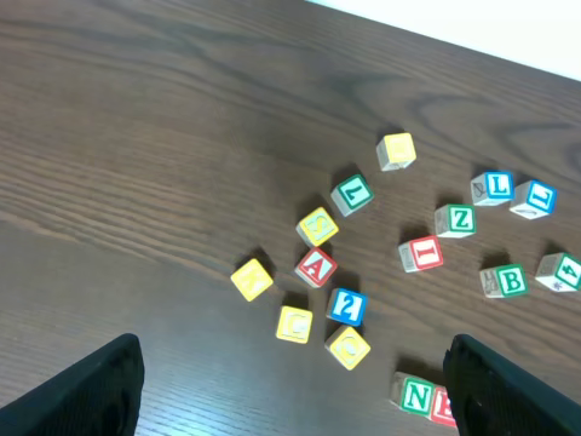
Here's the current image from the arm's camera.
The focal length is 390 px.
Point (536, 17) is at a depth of 43.0 cm.
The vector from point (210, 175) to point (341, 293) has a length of 18.7 cm.
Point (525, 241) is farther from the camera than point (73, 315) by 6.3 cm.
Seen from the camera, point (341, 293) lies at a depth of 38.2 cm.
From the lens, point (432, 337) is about 41.2 cm away.
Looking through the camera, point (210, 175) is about 42.5 cm away.
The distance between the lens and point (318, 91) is 45.9 cm.
